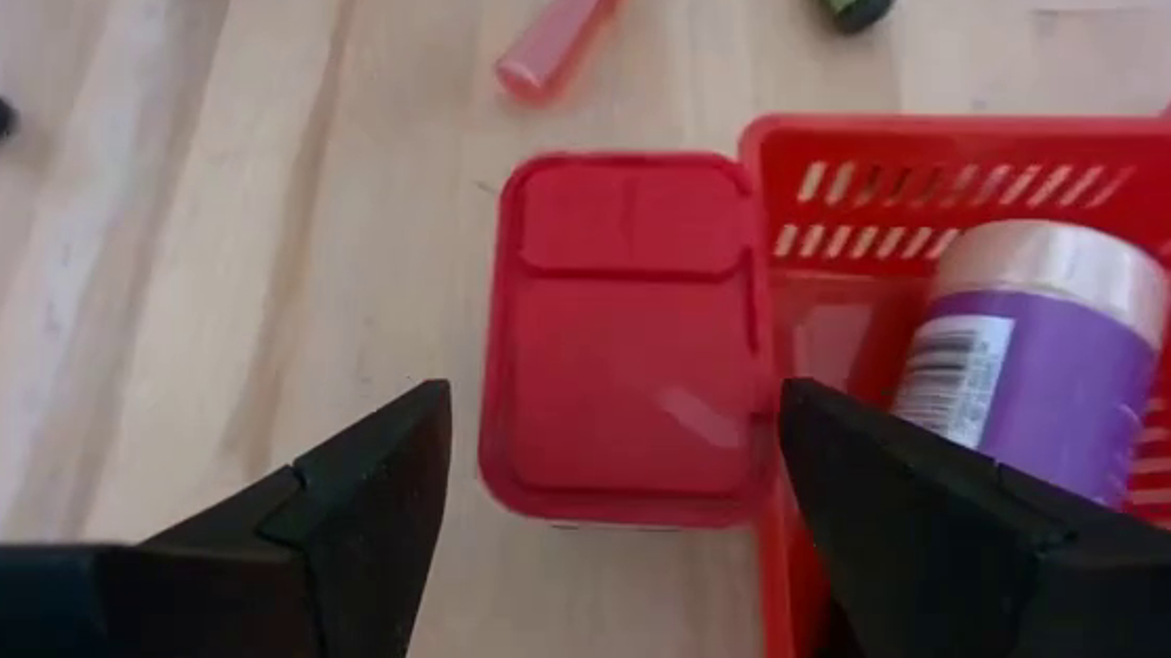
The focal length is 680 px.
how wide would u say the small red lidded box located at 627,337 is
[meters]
approximately 0.045 m

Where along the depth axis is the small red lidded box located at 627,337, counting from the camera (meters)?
approximately 0.114 m

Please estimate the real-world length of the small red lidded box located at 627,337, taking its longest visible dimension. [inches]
approximately 2.5 in

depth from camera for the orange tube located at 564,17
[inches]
approximately 8.7 in

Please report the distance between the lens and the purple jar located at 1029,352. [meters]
approximately 0.141 m

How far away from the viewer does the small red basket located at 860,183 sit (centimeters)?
approximately 16.3 cm

